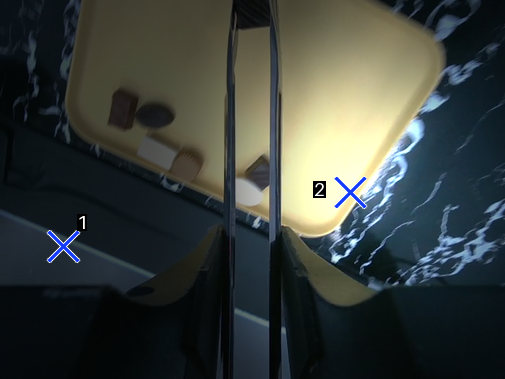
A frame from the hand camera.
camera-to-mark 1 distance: 39.0 cm
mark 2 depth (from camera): 32.7 cm
